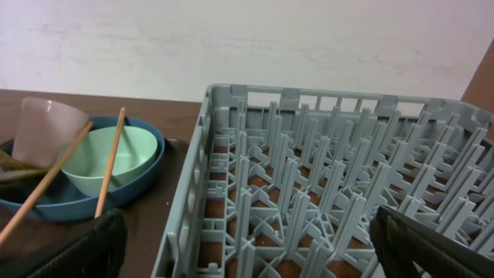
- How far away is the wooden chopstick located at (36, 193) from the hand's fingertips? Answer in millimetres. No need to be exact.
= 255
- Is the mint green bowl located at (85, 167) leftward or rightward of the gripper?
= left
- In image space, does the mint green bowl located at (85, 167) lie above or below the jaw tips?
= above
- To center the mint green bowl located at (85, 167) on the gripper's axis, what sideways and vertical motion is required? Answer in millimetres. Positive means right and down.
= -224, 110
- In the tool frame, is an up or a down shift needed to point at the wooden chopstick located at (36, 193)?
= down
